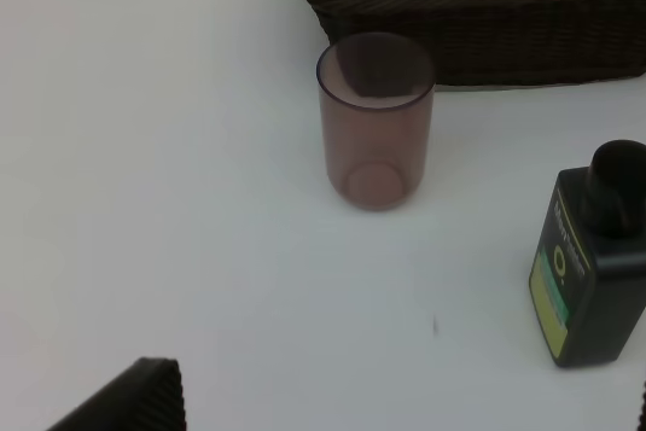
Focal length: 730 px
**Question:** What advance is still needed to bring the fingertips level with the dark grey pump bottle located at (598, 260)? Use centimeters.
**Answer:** 19.2

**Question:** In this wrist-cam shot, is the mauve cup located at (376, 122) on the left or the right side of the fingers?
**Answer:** left

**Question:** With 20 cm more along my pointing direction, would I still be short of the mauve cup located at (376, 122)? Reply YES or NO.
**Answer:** YES

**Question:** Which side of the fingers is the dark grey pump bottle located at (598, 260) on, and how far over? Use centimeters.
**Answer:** 9.1 to the right

